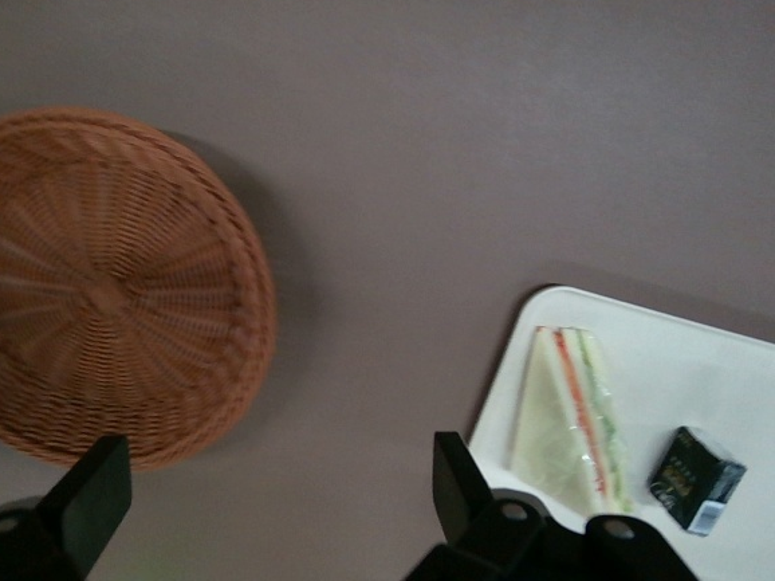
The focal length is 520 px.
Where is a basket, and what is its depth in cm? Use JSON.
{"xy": [93, 285], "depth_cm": 43.8}
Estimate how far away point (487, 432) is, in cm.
47.3
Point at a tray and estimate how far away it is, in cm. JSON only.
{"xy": [709, 365], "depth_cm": 45.4}
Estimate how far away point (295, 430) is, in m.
0.481
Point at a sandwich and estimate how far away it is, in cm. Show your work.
Position in the image: (567, 421)
Edge pixels: (549, 326), (575, 512)
Size in the image = √((575 - 549)² + (512 - 326)²) = 188 px
True size ≈ 17.3 cm
Distance = focal length · true size / size in the image = 520 · 17.3 / 188 = 47.9 cm
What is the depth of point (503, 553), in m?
0.091
